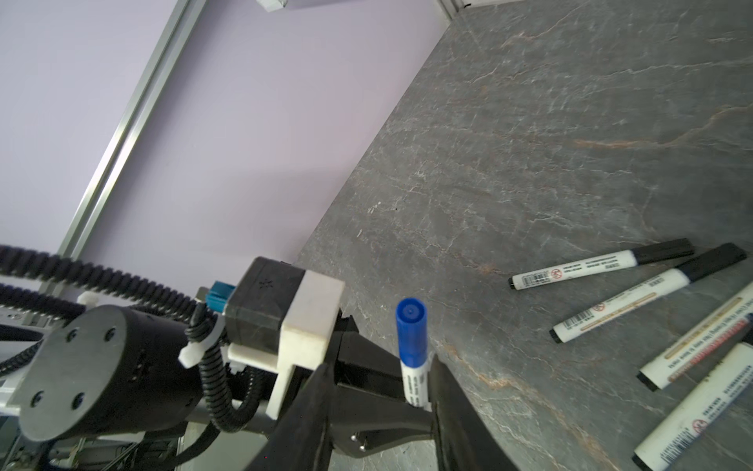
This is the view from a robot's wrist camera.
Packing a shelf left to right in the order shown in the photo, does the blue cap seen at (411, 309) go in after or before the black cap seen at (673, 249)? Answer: Before
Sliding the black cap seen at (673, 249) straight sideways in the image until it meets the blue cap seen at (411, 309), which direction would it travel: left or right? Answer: Left
